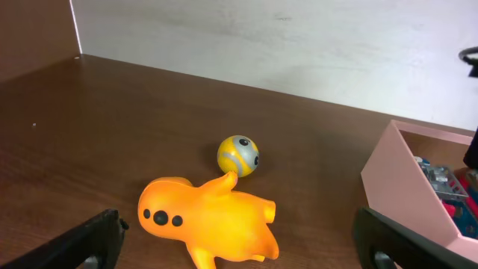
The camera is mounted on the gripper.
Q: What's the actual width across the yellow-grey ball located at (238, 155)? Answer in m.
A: I'd estimate 0.054 m.
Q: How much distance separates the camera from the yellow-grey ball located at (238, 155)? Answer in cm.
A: The camera is 30.6 cm from the yellow-grey ball located at (238, 155).
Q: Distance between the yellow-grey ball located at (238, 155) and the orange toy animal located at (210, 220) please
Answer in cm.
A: Best guess: 10.8 cm.
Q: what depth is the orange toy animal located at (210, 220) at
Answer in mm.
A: I'd estimate 214 mm.
